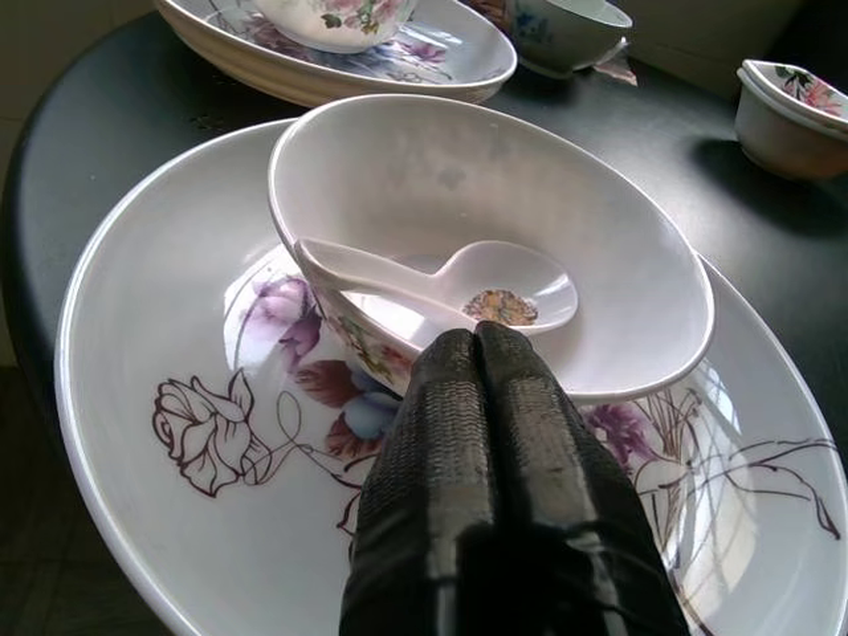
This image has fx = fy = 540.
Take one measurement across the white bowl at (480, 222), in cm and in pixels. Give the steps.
Actual span ≈ 13.1 cm
Opposite edges: (292, 125), (708, 340)
Span in the image = √((708 - 292)² + (340 - 125)²) = 468 px
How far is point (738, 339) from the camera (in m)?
0.189
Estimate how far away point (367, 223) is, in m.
0.189
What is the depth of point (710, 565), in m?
0.142
